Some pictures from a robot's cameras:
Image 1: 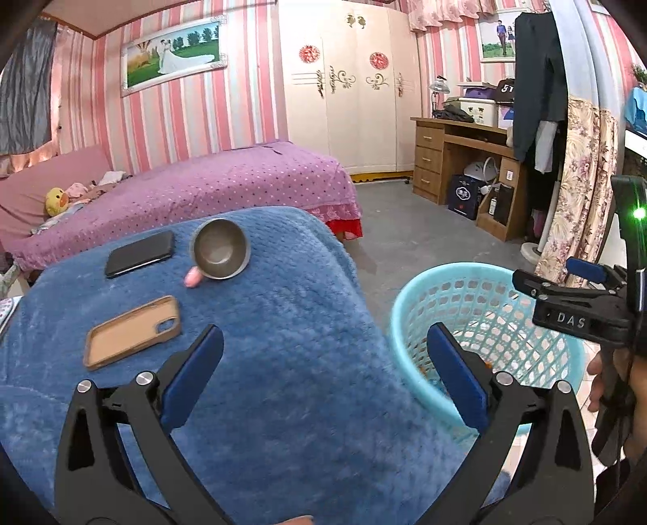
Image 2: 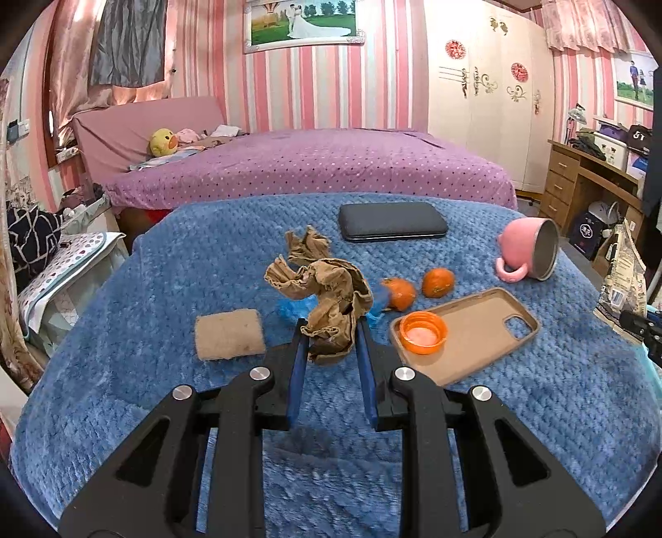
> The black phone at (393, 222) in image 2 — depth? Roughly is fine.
14 inches
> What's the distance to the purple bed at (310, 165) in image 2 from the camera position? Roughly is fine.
37 inches
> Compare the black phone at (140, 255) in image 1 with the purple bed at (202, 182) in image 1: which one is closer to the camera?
The black phone
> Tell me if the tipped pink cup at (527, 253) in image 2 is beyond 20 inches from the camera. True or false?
False
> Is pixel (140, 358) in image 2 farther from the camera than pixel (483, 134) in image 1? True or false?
False
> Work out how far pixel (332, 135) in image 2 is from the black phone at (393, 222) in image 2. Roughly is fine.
59 inches
